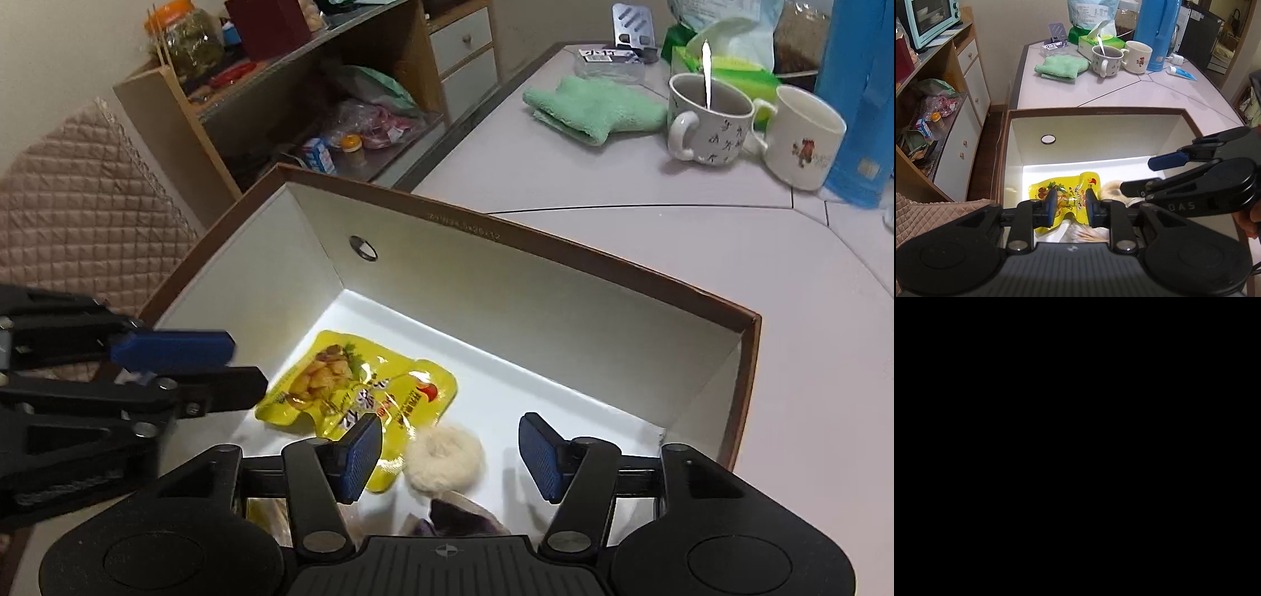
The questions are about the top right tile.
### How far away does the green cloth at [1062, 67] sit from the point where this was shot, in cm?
Around 44.1 cm.

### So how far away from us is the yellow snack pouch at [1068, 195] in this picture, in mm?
It's 242 mm away.

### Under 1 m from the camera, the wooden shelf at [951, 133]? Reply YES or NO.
YES

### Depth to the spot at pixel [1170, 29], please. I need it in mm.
426 mm from the camera.

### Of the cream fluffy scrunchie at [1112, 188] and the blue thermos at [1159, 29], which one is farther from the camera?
The blue thermos is more distant.

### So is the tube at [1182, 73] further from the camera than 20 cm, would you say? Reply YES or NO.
YES

